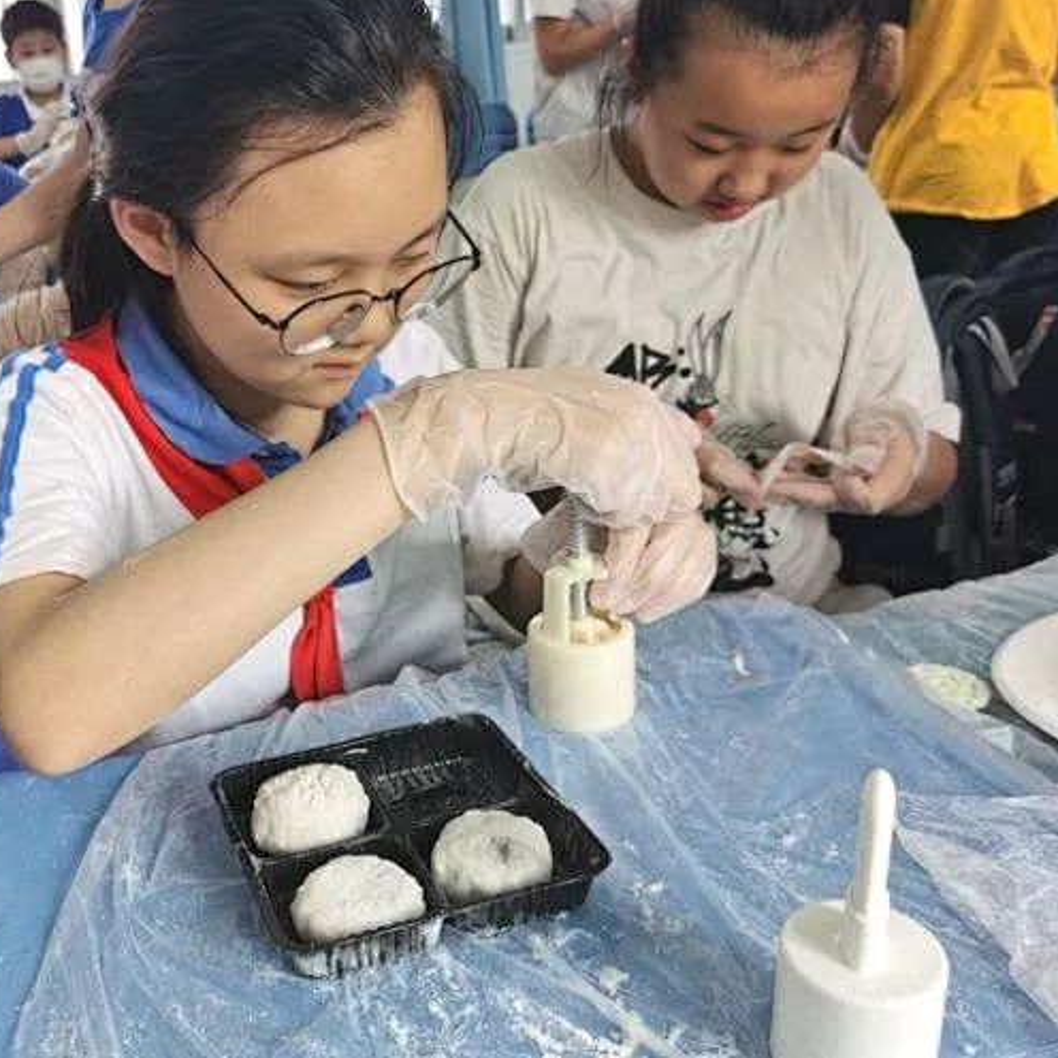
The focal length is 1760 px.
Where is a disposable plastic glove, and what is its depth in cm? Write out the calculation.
Pixel: (540, 442)
Opposite edges: (378, 425), (694, 459)
Size in pixels = √((694 - 378)² + (459 - 425)²) = 318 px
Real size ≈ 17.0 cm
Distance from the camera = focal length × real size / size in pixels = 1760 × 17.0 / 318 = 94.1 cm
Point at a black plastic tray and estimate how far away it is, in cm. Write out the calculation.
Pixel: (408, 835)
Opposite edges: (237, 852), (579, 818)
Size in pixels = √((579 - 237)² + (852 - 818)²) = 344 px
Real size ≈ 17.3 cm
Distance from the camera = focal length × real size / size in pixels = 1760 × 17.3 / 344 = 88.5 cm
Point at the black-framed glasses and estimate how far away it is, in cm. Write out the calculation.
Pixel: (359, 301)
Opposite edges: (254, 318), (478, 267)
Size in pixels = √((478 - 254)² + (318 - 267)²) = 230 px
Real size ≈ 12.8 cm
Distance from the camera = focal length × real size / size in pixels = 1760 × 12.8 / 230 = 97.9 cm
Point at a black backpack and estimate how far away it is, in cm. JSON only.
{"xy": [1005, 419], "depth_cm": 151.8}
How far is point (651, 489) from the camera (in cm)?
94.9
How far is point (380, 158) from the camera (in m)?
0.949
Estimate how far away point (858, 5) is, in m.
1.220
